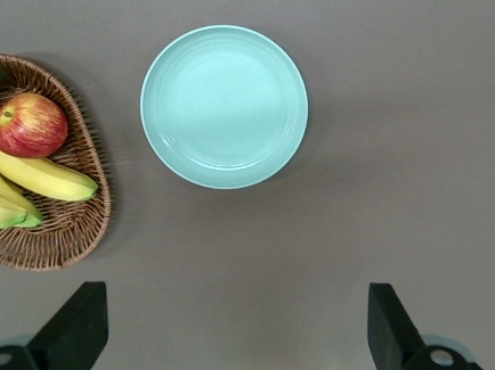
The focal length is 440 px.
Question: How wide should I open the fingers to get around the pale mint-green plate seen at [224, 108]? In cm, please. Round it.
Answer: Looks like 20 centimeters.

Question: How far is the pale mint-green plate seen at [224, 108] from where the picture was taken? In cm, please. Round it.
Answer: Roughly 54 centimeters from the viewpoint.

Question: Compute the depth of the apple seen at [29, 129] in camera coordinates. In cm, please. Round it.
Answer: The depth is 48 centimeters.

